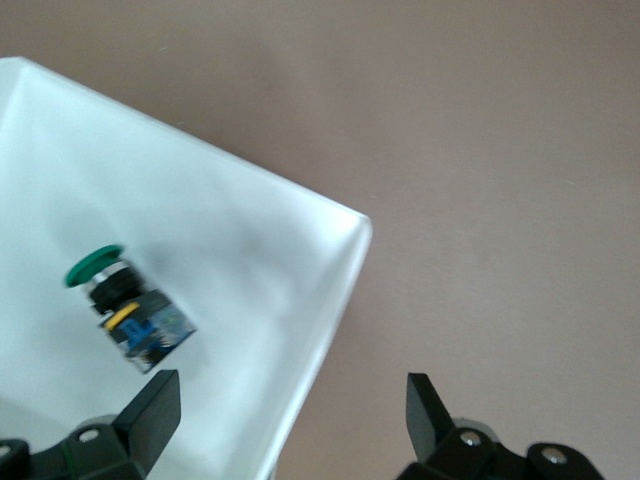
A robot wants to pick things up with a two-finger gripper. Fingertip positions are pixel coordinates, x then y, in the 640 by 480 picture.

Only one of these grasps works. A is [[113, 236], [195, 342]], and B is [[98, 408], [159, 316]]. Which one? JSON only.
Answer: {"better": "A", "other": "finger_hits_object"}

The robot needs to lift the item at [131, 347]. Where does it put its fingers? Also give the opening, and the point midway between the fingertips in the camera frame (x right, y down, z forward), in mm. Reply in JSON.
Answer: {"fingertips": [[91, 316], [213, 319]], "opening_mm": 83, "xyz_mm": [-115, 52, 260]}

